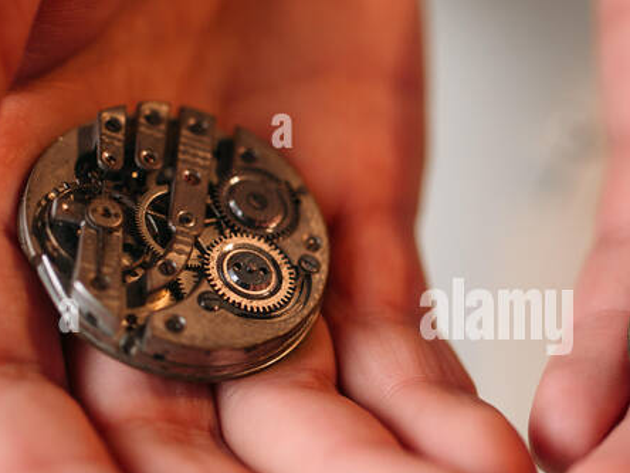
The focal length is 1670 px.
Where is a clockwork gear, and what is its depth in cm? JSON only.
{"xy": [175, 242], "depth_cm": 22.3}
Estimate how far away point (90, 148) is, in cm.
22.3
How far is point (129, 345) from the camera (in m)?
0.21
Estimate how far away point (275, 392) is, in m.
0.21
